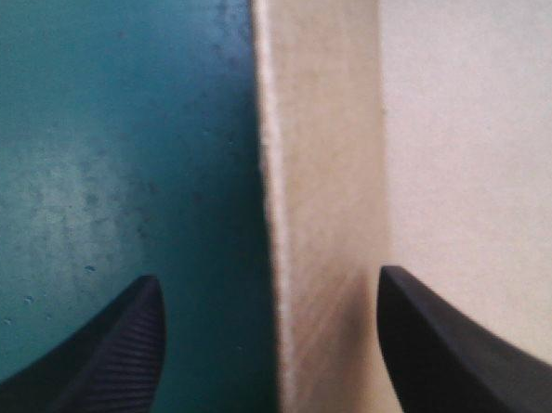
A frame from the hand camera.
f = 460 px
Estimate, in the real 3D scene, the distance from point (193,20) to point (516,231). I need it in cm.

Roughly 14.5 centimeters.

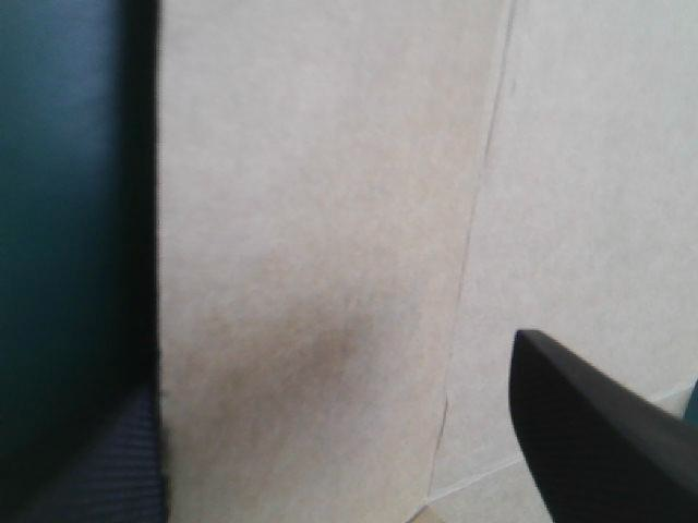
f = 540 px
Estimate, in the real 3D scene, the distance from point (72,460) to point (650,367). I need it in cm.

Roughly 25.2 centimeters.

